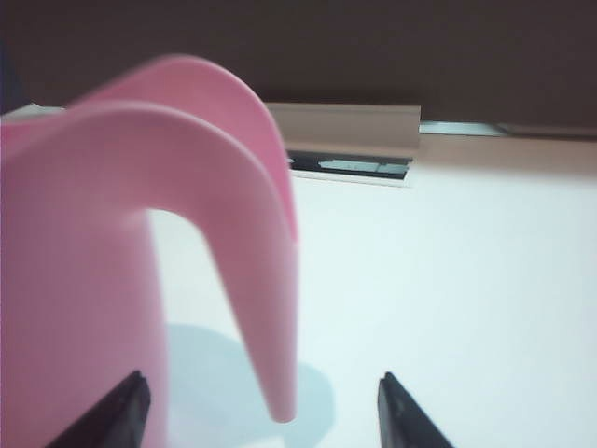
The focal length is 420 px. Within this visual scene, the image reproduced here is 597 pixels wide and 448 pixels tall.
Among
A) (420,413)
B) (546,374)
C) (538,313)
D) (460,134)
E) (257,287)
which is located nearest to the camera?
(420,413)

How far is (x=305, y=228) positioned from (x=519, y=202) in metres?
0.219

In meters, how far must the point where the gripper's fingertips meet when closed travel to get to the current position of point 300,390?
0.190

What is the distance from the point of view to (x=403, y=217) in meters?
0.431

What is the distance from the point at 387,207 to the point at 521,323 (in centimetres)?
18.5

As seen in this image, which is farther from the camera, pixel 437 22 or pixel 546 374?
pixel 437 22

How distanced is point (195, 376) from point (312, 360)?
80 mm

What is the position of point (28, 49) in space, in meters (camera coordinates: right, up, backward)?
(-0.504, 0.318, -0.777)

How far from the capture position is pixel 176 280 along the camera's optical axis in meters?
0.381

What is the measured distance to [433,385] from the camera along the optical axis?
0.265 metres

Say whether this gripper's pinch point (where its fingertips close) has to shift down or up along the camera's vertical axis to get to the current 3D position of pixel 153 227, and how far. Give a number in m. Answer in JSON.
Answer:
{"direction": "up", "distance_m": 0.032}

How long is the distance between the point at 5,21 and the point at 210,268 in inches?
27.93

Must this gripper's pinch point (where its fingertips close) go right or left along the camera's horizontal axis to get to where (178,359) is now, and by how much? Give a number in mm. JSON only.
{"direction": "left", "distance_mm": 80}

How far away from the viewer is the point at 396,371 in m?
0.278

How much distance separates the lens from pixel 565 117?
52.3cm

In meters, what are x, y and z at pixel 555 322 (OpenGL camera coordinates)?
(0.176, -0.070, -0.299)

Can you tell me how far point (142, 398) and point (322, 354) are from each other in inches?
8.12

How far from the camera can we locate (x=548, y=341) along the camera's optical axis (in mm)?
285

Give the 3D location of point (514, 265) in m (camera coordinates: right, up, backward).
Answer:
(0.175, -0.036, -0.353)

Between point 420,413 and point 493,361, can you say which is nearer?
point 420,413

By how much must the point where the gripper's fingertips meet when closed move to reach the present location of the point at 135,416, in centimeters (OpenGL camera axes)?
(-2.9, -0.7, -0.2)

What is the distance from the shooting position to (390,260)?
14.73 inches

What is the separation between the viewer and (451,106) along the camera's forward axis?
56.4 centimetres

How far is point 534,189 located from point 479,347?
0.240 m

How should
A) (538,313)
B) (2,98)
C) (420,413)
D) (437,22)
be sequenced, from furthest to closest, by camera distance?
(2,98) → (437,22) → (538,313) → (420,413)

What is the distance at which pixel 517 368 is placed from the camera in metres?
0.271

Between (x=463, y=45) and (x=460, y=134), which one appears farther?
(x=460, y=134)
